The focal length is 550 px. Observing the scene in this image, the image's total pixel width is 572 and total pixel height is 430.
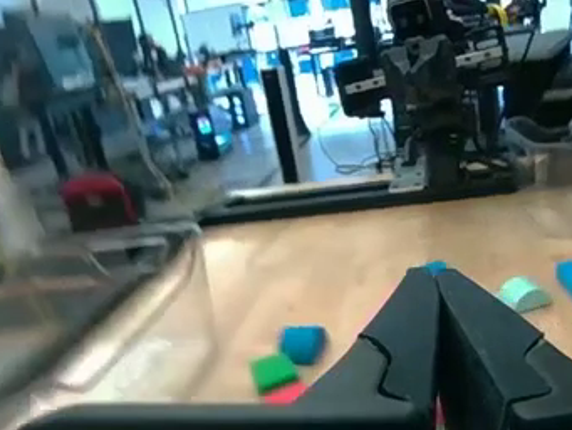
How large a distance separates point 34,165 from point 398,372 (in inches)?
189.88

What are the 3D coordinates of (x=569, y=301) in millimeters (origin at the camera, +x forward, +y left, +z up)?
(426, -239, -74)

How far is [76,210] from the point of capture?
407.3 centimetres

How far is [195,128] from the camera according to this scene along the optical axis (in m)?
5.155

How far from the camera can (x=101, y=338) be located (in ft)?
1.863

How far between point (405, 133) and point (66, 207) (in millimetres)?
3747

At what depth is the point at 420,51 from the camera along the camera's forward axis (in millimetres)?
541

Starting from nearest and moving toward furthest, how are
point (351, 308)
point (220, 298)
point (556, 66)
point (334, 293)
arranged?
point (351, 308) → point (334, 293) → point (220, 298) → point (556, 66)

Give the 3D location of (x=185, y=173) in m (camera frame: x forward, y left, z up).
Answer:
(5.017, 0.854, 0.363)

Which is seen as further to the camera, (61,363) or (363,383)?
(61,363)

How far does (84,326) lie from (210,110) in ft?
15.622

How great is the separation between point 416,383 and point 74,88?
4.945 m

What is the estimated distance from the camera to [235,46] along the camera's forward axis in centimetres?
506.1

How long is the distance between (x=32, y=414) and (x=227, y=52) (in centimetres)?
489.4

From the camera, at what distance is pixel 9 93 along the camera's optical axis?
439.2 cm

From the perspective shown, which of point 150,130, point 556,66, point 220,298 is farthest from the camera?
point 150,130

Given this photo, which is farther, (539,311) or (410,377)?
(539,311)

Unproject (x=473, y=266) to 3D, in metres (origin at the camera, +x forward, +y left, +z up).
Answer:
(0.527, -0.189, -0.052)

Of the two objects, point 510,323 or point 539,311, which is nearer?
point 510,323

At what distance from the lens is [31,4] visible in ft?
14.817

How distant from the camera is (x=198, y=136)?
16.999 ft

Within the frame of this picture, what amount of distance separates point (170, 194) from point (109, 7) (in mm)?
1690

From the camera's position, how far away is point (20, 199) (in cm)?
446.7
